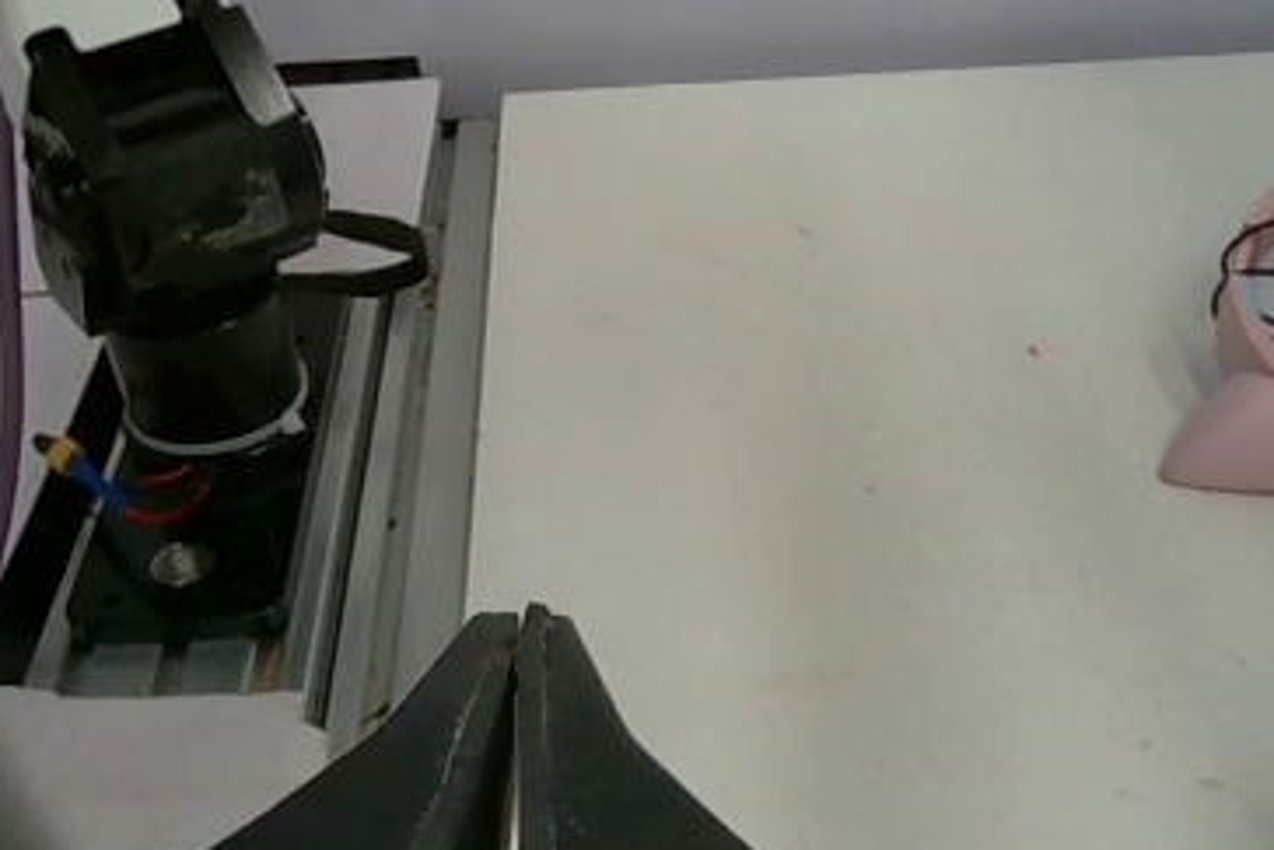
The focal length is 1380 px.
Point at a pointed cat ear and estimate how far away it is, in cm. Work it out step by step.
Pixel: (1247, 442)
Endpoints: (1247, 372), (1247, 491)
Apparent size = 491 - 372 = 119 px
Physical size ≈ 4.0 cm
Depth = focal length * physical size / apparent size = 1380 * 4.0 / 119 = 46.4 cm
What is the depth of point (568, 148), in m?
0.661
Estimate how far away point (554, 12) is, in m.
0.714
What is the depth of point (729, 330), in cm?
53.6
